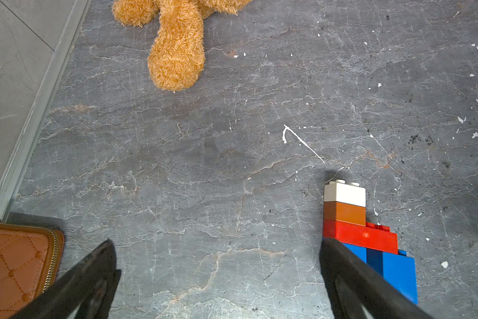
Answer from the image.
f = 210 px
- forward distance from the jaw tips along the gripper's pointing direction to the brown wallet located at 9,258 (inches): 3.3
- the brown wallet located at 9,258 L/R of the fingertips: left
